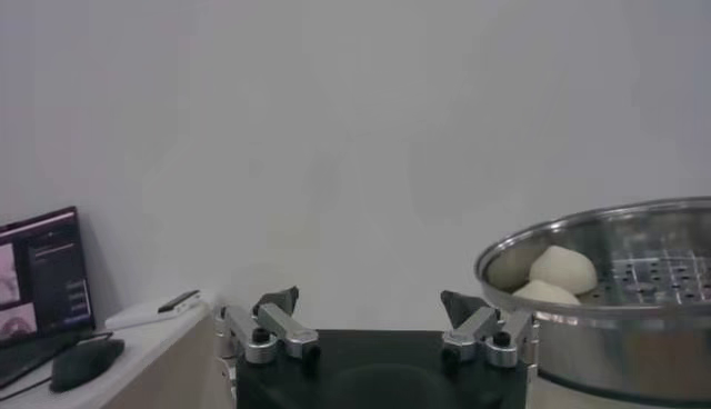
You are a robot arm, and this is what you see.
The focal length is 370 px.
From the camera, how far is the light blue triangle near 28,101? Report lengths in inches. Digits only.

No light blue triangle in view

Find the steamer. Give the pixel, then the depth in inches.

606,289, 16.8 inches

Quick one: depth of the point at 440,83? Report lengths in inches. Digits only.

25.9

